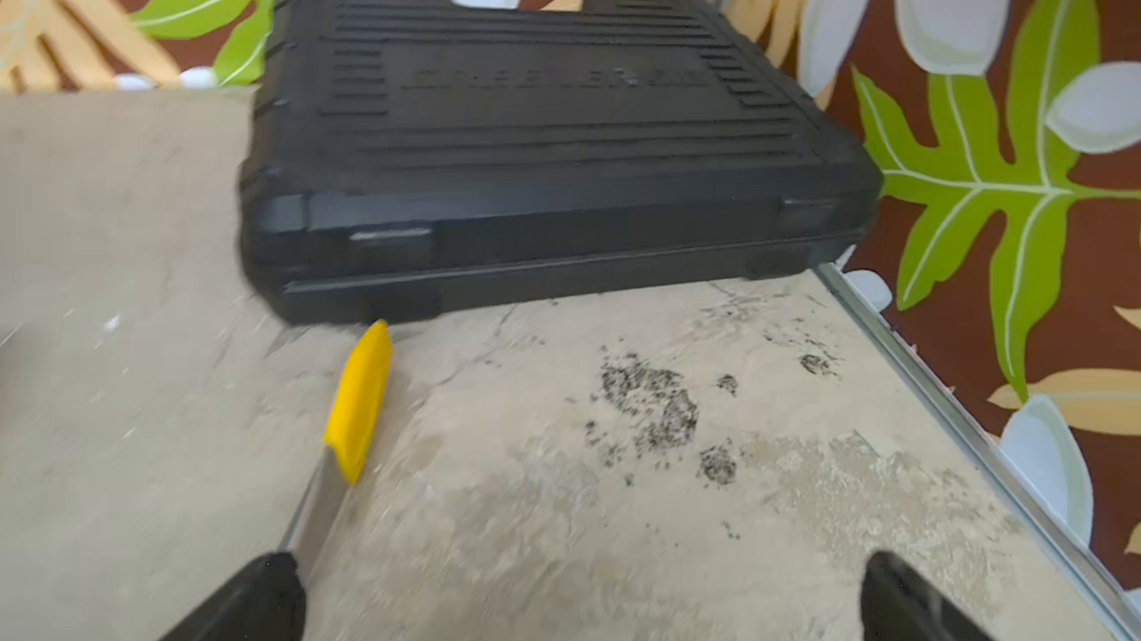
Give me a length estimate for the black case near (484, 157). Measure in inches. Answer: 13.7 inches
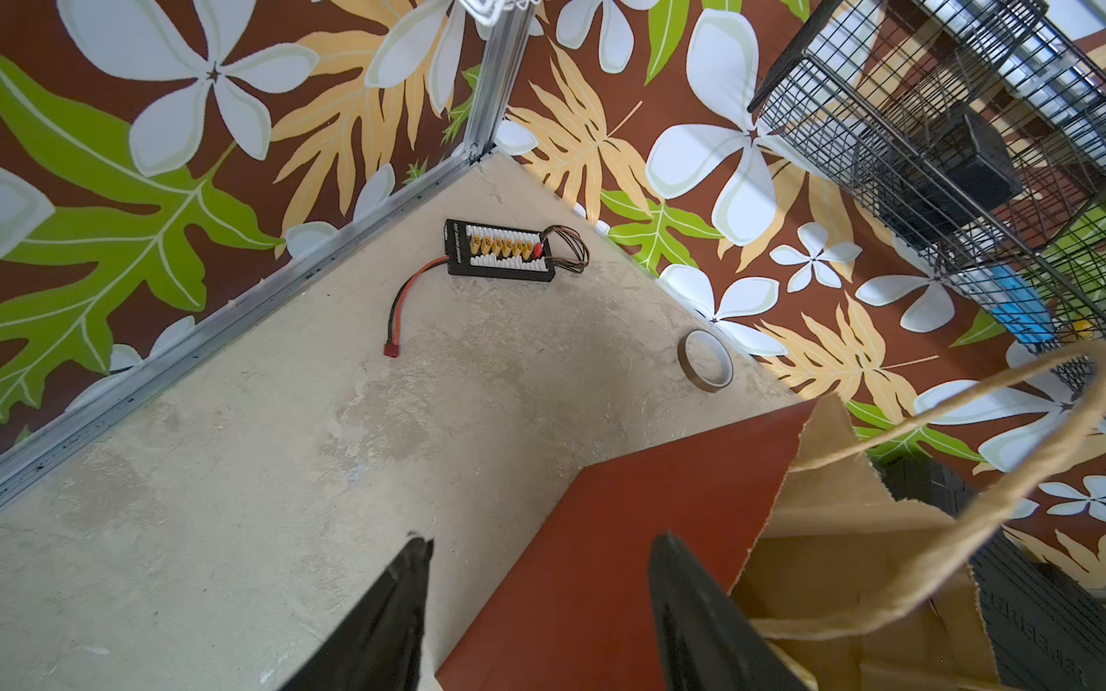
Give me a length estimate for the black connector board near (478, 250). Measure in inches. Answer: 5.3 inches
